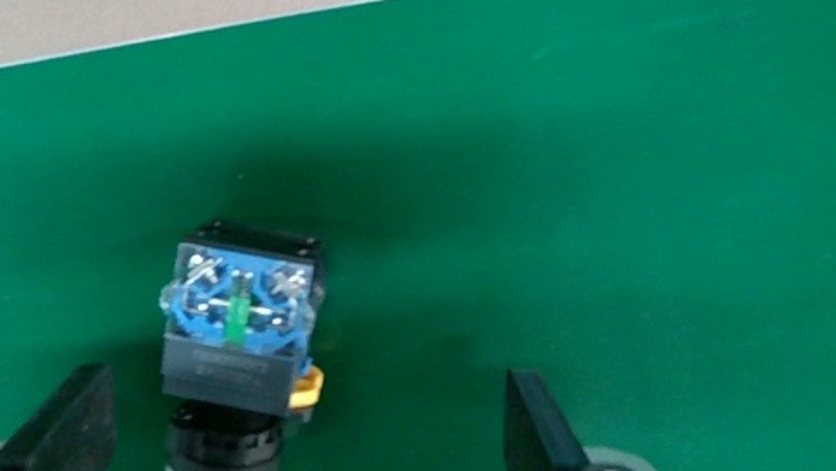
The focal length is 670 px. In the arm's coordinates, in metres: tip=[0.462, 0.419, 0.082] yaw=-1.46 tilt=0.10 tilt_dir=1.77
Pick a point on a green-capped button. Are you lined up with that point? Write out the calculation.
Green-capped button: pixel (237, 321)
Spot straight below the gripper: (327, 348)
Error right in the picture: about -0.017 m
Error up in the picture: about 0.020 m
Picture right, in the arm's axes = (cos(yaw), sin(yaw)) = (cos(-1.46), sin(-1.46)) = (0.111, -0.994)
Picture up, in the arm's axes = (-sin(yaw), cos(yaw)) = (0.994, 0.111)
Move = error right * picture right + error up * picture up = -0.017 * (0.111, -0.994) + 0.020 * (0.994, 0.111) = (0.018, 0.019) m
New position = tip + move = (0.462, 0.419) + (0.018, 0.019) = (0.480, 0.438) m
Distance to move = sqrt(0.018^2 + 0.019^2) = 0.026 m
Lined up (within 0.02 m)? 0.026 >= 0.02, so no
